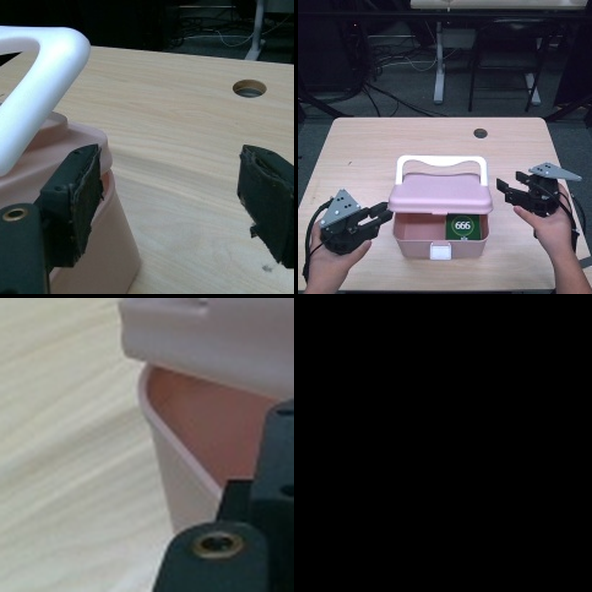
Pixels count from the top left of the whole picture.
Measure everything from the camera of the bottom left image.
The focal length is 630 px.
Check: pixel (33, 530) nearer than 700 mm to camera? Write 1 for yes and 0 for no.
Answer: 1
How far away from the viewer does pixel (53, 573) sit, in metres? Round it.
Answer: 0.32 m
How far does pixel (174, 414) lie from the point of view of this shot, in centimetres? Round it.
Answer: 24 cm
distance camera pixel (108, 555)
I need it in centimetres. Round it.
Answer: 32 cm
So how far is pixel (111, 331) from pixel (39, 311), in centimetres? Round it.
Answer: 6 cm
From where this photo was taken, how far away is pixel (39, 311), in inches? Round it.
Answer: 18 in
